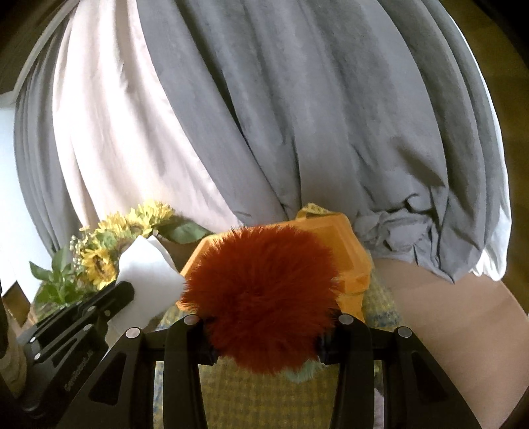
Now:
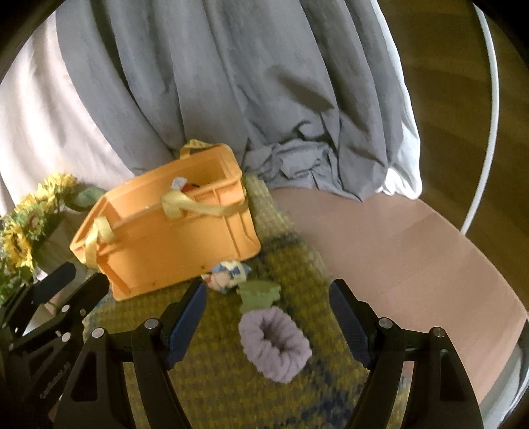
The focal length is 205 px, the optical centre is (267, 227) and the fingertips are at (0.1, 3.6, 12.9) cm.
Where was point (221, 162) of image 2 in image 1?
[339, 232]
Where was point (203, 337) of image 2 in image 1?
[296, 400]
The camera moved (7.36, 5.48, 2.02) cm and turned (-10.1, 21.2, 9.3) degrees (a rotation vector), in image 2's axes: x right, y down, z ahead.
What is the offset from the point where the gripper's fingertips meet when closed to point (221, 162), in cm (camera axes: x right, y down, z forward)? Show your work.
In image 1: (339, 232)
Lens distortion: too large to triangulate
Estimated depth ≈ 32.9 cm
Right of the camera ≈ -7.9 cm
Down from the camera ≈ -11.1 cm
From the fingertips = (right, down, depth) − fingertips = (-7.9, -11.1, 32.9) − (0.1, 3.6, 12.9) = (-8.0, -14.7, 20.0) cm
Between the fingers? no
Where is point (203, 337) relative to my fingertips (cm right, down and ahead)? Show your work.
In image 1: (296, 400)
Lens distortion: too large to triangulate
Estimated depth ≈ 23.0 cm
Right of the camera ≈ -8.4 cm
Down from the camera ≈ 14.4 cm
From the fingertips = (right, down, depth) − fingertips = (-8.4, 14.4, 23.0) − (0.1, 3.6, 12.9) = (-8.5, 10.8, 10.1) cm
Between the fingers? no
